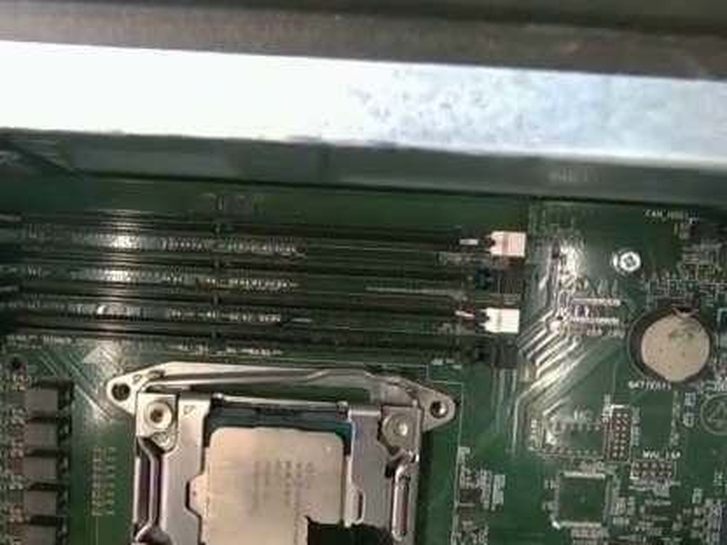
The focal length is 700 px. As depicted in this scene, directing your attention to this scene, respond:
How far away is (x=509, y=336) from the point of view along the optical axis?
0.206 meters

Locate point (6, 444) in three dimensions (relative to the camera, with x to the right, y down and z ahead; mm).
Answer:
(-109, 53, 201)

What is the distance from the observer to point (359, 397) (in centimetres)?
20.6

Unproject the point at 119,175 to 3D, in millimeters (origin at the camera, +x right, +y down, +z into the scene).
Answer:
(-72, -29, 200)

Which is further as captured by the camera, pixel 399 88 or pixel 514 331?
pixel 514 331

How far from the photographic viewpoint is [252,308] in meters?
0.203

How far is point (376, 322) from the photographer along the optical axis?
8.10 inches

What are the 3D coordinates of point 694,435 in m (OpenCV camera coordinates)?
(0.101, 0.050, 0.218)

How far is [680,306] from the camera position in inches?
8.19

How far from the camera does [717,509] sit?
22.0 centimetres

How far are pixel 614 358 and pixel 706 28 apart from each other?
0.172m

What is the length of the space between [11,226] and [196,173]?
5.7 cm

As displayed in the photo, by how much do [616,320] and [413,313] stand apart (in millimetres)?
62

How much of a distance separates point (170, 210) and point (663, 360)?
5.95 inches

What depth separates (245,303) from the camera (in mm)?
203

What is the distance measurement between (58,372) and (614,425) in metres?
0.169

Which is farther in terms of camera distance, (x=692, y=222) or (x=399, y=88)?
(x=692, y=222)

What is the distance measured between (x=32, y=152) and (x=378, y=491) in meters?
0.137

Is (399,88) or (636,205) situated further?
(636,205)

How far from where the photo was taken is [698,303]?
0.216m

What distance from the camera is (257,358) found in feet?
0.671
